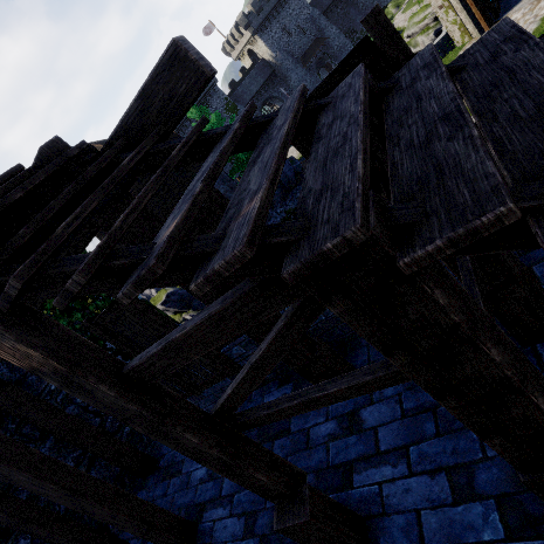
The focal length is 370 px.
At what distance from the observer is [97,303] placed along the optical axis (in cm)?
797

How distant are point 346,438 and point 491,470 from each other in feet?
4.79

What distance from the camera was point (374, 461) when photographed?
3640 mm

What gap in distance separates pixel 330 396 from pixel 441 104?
1667mm

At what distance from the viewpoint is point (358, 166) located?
145 centimetres

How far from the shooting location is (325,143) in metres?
1.97

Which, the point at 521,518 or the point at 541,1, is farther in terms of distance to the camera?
the point at 541,1

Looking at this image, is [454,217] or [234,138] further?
[234,138]

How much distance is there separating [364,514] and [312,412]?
1430 mm

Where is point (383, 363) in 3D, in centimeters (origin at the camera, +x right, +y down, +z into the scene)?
(62, 53, 215)

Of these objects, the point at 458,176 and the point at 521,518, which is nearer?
the point at 458,176

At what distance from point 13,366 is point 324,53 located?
70.4 metres

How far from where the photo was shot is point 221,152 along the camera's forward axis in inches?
83.2

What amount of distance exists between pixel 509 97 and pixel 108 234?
185 centimetres

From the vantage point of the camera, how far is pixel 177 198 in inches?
878

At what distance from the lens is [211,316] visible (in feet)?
6.11

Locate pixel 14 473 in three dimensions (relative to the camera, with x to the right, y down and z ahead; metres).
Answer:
(-2.81, 2.20, 3.76)

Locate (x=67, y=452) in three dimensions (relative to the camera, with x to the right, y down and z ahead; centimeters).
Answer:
(-371, 326, 633)

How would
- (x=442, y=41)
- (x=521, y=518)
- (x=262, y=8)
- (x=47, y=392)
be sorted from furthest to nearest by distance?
(x=262, y=8)
(x=442, y=41)
(x=47, y=392)
(x=521, y=518)

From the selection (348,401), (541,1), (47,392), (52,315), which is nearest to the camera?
(348,401)

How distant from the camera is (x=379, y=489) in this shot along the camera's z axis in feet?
11.2

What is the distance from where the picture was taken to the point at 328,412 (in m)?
4.47

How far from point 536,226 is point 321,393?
157cm
